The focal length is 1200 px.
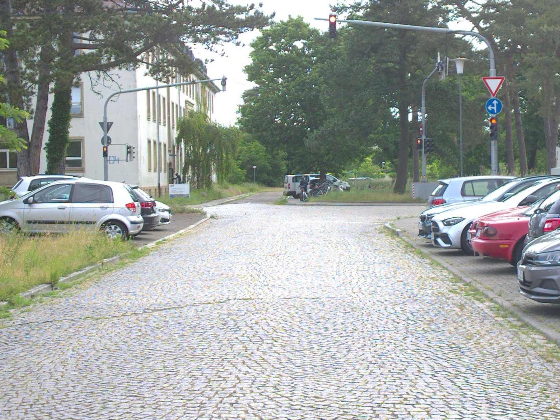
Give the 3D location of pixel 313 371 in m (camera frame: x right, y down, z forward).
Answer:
(0.26, 1.24, 9.28)

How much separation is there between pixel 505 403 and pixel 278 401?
1537mm

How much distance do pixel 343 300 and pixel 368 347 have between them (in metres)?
4.18

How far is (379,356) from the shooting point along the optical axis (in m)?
10.1

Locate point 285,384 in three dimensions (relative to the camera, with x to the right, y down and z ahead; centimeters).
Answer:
(4, 124, 857)

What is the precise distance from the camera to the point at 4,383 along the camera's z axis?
909 cm

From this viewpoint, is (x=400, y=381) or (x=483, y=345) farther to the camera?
(x=483, y=345)

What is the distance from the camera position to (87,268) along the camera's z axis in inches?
789

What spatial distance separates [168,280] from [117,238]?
215 inches

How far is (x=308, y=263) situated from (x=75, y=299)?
5.93 meters

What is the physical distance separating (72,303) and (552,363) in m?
6.91

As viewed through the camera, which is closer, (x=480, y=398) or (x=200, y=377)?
(x=480, y=398)

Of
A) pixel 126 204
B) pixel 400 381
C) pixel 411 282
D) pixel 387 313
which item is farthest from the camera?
pixel 126 204

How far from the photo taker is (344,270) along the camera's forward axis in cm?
1911

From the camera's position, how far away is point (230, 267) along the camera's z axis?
19586 millimetres

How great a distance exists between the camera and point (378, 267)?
19.8m

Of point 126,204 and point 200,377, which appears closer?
point 200,377

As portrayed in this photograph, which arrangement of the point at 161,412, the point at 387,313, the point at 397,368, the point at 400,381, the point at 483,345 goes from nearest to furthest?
1. the point at 161,412
2. the point at 400,381
3. the point at 397,368
4. the point at 483,345
5. the point at 387,313

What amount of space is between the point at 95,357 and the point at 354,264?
34.4 ft

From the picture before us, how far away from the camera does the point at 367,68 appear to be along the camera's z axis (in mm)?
68489

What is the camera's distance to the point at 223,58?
44917mm

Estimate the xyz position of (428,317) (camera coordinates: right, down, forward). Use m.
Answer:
(1.60, 1.15, 12.93)

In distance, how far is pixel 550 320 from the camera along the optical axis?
1269 cm
